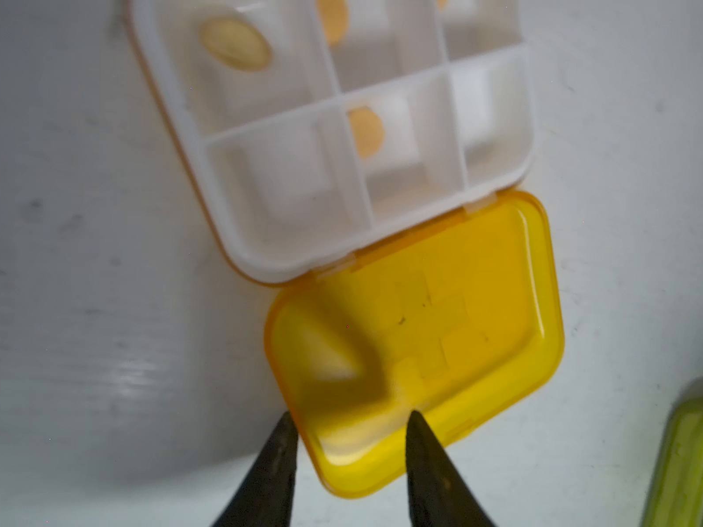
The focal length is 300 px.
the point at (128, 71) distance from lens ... 2.6 inches.
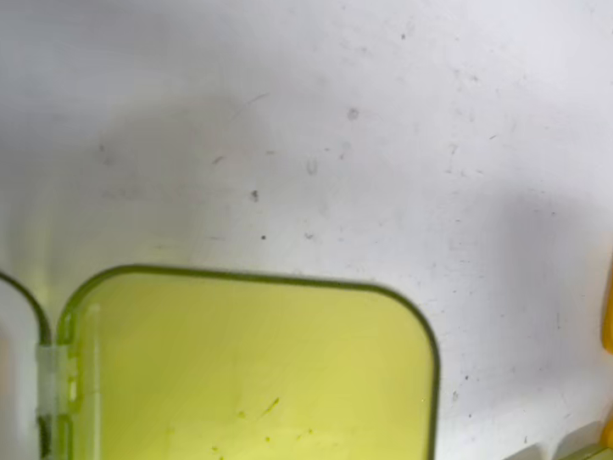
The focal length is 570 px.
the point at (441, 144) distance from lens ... 8.0 inches.
